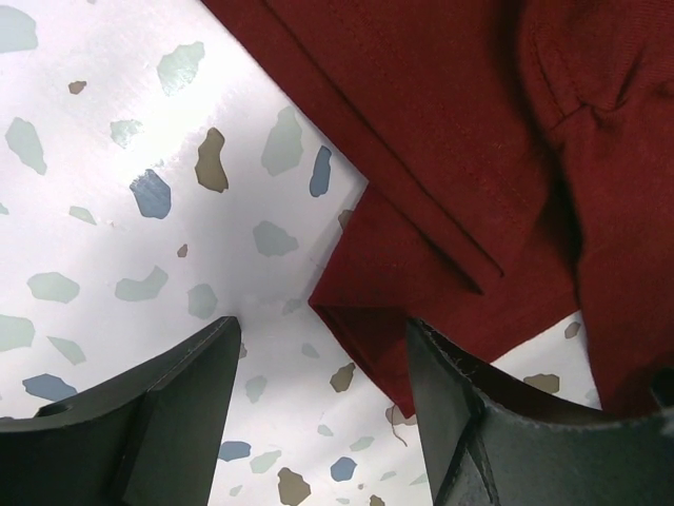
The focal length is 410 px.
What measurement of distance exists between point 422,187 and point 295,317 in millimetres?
67

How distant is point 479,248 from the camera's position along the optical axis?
13.0cm

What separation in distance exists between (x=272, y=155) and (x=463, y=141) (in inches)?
2.31

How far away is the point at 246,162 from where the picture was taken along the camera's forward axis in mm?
128

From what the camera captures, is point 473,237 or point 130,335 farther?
point 130,335

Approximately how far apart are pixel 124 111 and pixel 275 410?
123mm

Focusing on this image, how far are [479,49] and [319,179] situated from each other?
6.0 cm

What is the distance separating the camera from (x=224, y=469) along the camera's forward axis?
0.593 ft

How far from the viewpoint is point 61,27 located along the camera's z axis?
108mm

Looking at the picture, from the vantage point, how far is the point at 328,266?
0.138 metres

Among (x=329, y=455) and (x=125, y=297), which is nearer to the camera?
(x=125, y=297)

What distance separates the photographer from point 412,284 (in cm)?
14.1

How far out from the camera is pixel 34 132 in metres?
0.118

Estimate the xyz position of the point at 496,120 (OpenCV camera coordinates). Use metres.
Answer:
(0.045, -0.040, 0.121)

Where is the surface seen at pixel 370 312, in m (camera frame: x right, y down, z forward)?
(0.010, 0.020, 0.150)

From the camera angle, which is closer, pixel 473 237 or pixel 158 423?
pixel 158 423

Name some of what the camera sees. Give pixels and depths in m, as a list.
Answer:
- maroon cloth (442,157): 0.124 m

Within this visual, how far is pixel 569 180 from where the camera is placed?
12.1 cm
